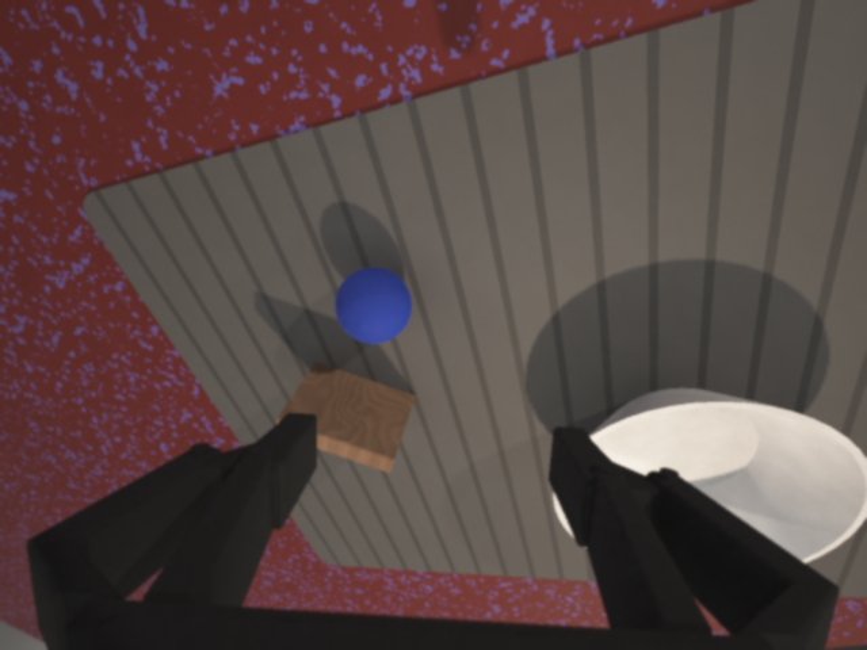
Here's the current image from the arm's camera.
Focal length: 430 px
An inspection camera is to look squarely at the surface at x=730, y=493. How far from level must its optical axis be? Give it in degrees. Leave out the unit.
36
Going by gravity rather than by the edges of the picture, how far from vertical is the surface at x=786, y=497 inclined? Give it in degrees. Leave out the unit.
35
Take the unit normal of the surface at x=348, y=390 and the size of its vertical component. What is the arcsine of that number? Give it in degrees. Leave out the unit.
0
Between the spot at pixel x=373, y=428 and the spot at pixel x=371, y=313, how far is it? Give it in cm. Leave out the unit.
8.1
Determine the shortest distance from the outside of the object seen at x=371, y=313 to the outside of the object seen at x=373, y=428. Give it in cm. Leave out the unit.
5.2
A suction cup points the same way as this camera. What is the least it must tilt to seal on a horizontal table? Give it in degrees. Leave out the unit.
35
